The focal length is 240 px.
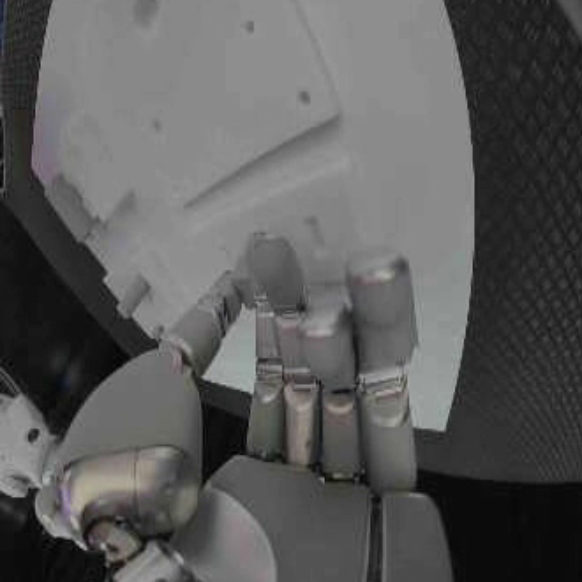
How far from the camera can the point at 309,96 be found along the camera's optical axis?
0.084m

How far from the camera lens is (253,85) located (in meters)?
0.087

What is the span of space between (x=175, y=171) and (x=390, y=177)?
4.64 inches

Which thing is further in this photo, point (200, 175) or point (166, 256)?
point (166, 256)

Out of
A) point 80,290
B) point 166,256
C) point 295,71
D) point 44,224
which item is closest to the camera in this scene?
point 295,71

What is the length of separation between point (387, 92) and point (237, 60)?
2.38 inches

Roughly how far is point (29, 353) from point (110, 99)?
3.810 feet

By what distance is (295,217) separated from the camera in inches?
4.78

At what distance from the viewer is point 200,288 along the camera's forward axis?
0.654 ft

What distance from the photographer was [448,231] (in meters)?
0.104

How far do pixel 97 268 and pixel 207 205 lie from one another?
0.294 metres

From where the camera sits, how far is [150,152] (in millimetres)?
125

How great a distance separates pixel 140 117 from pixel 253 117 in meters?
0.076

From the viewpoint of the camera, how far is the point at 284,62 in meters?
0.078

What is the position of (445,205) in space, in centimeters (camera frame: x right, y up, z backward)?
(7.2, 3.2, -9.7)

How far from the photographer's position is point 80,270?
1.117ft

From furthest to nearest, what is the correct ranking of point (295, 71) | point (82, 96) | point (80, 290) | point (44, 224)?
point (80, 290) → point (44, 224) → point (82, 96) → point (295, 71)

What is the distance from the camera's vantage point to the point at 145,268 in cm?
20.0

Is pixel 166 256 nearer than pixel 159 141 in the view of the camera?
No

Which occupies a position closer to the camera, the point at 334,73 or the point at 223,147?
the point at 334,73

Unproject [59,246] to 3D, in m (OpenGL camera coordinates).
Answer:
(-0.442, 0.087, -0.312)

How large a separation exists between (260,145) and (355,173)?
1.76 inches

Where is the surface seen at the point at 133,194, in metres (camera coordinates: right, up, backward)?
(-0.124, 0.067, -0.159)
